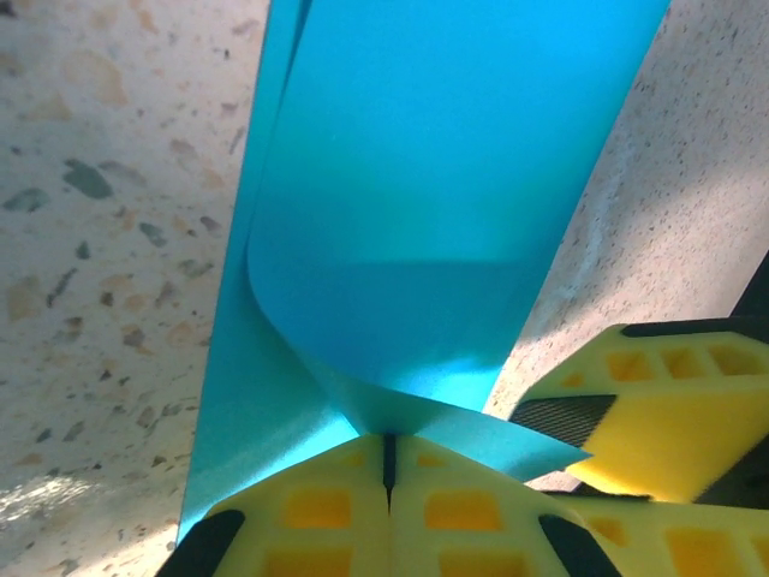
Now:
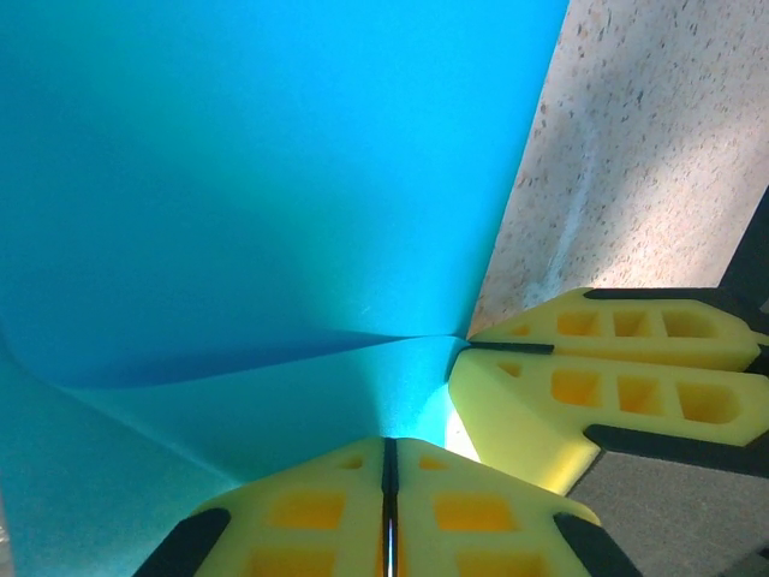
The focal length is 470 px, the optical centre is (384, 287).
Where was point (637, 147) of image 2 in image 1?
[721, 89]
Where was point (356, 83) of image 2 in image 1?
out of view
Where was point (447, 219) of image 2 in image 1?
[585, 94]
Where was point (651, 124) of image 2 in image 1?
[736, 69]
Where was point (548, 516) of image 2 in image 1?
on the gripper
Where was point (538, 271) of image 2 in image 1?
[628, 189]
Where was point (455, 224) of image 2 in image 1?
[589, 103]
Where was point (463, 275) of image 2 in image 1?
[582, 161]
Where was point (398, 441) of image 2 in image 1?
on the gripper
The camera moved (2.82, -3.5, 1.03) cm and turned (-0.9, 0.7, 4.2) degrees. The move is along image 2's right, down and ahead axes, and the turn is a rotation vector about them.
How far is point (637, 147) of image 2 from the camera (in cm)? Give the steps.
In image 1: (721, 89)
Lens distortion: small
With the camera's turn undone = (721, 89) rotated by (0.9, -0.7, -4.2) degrees = (699, 58)
Disparity in y = 58 - 147 = -89 px
Pixels from centre = 58 - 287 = -229 px
Depth = (focal length * move down - pixels from centre * move ahead) / disparity = (470 * (-3.5) - (-229) * 1.03) / (-89) = (-1645 - (-235.87)) / (-89) = -1409.13 / (-89) = 15.8 cm
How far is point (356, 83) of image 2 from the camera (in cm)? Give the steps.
In image 1: out of view, so can't triangulate
Estimated depth: about 6.6 cm
